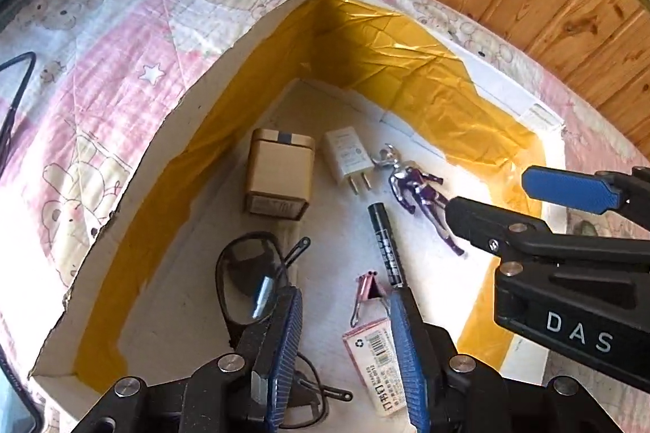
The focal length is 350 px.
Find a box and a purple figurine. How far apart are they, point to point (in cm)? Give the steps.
Box: pixel (280, 164), depth ≈ 23.8 cm
Purple figurine: pixel (406, 180), depth ≈ 30.1 cm
Gap across the image ≈ 9.8 cm
Depth gap = 30.1 - 23.8 = 6.3 cm
Total distance = sqrt(gap across the image^2 + depth gap^2) = sqrt(9.8^2 + 6.3^2) = 11.7 cm
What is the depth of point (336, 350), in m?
0.24
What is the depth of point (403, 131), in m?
0.33
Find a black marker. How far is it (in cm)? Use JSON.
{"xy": [377, 210], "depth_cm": 28.4}
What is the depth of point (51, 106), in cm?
24.4
